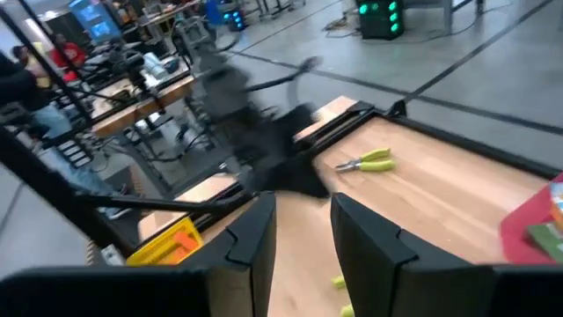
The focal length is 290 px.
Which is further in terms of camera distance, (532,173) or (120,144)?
(120,144)

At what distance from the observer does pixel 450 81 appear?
234.3 cm

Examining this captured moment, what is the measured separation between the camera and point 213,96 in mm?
350

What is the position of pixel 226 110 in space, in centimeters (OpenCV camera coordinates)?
(-6.5, -5.6, 34.6)

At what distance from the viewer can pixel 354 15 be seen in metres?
4.136

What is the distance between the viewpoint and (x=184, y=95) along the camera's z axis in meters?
1.766

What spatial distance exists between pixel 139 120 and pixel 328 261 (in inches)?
60.25

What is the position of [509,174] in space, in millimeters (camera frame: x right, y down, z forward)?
(434, 34, 536)

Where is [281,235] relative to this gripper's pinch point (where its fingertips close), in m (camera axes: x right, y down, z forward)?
(-0.009, 0.147, 0.492)

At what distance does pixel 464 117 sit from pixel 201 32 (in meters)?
2.007

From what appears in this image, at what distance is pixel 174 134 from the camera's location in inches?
108.45

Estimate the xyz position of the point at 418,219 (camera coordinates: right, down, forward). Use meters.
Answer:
(0.255, 0.116, 0.525)

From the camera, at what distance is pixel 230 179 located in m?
0.800

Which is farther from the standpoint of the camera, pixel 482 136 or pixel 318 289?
pixel 482 136

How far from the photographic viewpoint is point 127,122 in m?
1.648

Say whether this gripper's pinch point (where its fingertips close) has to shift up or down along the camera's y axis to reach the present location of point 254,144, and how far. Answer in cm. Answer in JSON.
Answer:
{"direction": "up", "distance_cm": 3.5}

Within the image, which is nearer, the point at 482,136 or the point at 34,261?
the point at 482,136

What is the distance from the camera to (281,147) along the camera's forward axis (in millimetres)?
402

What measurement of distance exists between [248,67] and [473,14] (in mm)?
2862

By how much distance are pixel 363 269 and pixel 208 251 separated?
1.63 inches

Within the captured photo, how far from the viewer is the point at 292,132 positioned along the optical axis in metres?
0.412

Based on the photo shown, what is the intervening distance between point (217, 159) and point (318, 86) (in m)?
1.449

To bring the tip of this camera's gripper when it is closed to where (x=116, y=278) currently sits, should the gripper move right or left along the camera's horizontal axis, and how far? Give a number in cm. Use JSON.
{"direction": "left", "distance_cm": 3.0}

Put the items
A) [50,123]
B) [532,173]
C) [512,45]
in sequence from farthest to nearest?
1. [512,45]
2. [50,123]
3. [532,173]

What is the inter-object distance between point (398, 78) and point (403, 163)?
226.6cm

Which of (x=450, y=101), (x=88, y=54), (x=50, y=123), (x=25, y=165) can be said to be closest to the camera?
(x=25, y=165)

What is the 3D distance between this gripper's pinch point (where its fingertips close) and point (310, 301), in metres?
0.430
